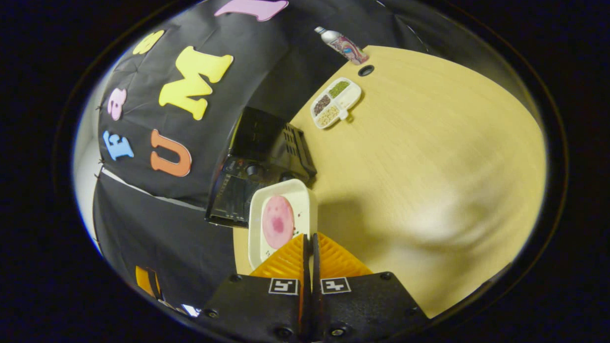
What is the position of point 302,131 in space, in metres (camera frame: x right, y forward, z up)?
(-0.008, 0.458, 0.136)

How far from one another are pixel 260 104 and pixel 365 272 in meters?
0.67

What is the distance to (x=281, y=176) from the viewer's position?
1.006 ft

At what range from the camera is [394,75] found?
235 millimetres

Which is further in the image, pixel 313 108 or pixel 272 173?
pixel 313 108

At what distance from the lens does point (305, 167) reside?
33.4 cm

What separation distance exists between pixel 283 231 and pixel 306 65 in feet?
1.94

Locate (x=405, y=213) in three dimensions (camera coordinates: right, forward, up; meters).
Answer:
(0.136, 0.174, -0.064)

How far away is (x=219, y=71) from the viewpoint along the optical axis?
1.335ft

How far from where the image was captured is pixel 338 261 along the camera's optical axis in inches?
3.48

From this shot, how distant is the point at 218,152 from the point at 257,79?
1.500 ft

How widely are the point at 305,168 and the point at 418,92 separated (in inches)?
11.42

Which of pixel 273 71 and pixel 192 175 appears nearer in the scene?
pixel 273 71

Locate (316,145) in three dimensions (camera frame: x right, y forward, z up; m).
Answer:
(0.028, 0.384, 0.072)

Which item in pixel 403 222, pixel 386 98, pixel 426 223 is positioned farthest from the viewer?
pixel 386 98

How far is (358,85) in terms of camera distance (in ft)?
1.05

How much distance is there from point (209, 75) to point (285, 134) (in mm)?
454

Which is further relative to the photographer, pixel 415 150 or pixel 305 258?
pixel 415 150

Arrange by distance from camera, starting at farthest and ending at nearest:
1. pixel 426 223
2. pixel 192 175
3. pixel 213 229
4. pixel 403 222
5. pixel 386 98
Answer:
pixel 192 175
pixel 213 229
pixel 386 98
pixel 403 222
pixel 426 223

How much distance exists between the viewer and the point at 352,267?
3.07 inches

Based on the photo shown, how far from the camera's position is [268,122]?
37.8cm

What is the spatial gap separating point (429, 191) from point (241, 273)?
77.0 cm

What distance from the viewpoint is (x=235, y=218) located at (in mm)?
454
